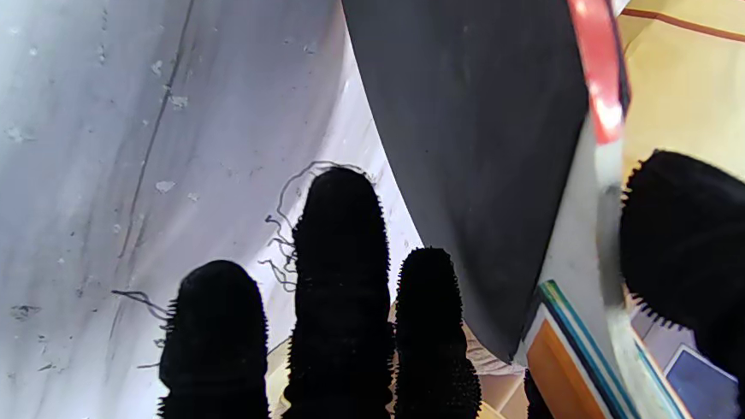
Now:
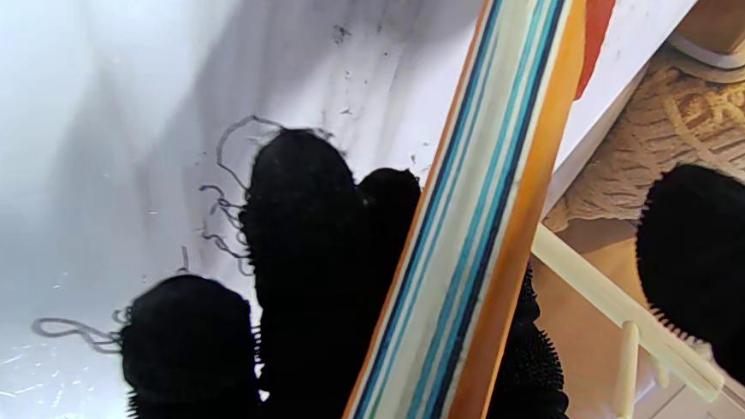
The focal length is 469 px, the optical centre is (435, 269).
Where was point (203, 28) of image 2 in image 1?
out of view
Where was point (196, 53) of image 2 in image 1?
out of view
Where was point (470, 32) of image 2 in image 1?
hidden
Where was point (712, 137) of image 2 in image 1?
hidden
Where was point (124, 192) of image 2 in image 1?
out of view
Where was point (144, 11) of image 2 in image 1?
out of view
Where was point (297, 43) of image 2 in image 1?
out of view
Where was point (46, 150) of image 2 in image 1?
out of view
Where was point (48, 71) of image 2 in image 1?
out of view
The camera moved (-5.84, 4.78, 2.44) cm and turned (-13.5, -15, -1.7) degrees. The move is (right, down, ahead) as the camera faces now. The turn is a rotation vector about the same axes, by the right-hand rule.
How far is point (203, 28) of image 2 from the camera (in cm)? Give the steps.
Same point in image 1: out of view, so can't triangulate
Depth by eye ≈ 11.9 cm
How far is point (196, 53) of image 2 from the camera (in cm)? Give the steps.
Same point in image 1: out of view, so can't triangulate
Depth by eye ≈ 12.2 cm
